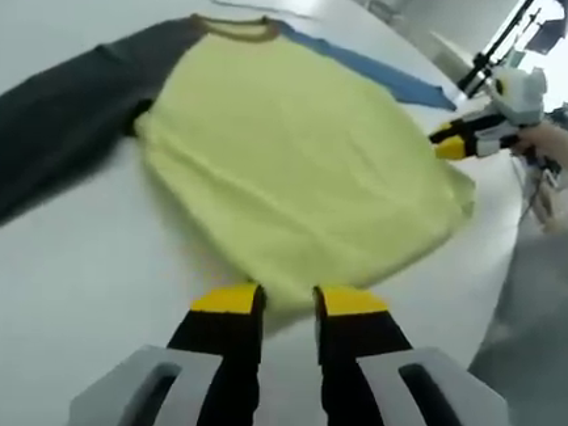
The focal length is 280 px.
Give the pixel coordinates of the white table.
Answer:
(51,292)

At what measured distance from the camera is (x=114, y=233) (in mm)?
135

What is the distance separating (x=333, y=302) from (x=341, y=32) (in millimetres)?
578

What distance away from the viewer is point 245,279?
0.154 meters

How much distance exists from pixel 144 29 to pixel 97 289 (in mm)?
276

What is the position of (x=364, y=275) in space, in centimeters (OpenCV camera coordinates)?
(5.4, 4.4, 18.2)

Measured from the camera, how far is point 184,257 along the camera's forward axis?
0.147 meters

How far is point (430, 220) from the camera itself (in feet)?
0.788

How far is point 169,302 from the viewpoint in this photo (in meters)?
0.131

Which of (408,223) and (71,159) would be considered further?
(408,223)

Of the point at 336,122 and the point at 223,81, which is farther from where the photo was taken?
the point at 336,122

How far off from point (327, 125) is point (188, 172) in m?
0.151

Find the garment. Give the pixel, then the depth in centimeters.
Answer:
[302, 161], 21.9 centimeters

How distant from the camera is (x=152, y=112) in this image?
0.180 meters

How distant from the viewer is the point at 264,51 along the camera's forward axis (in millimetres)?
297

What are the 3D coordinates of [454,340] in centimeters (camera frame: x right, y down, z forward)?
(14.4, 11.6, 19.0)

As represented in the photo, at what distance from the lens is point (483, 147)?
0.942 ft

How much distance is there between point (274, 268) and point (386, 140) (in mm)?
213

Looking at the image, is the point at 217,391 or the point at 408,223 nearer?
the point at 217,391
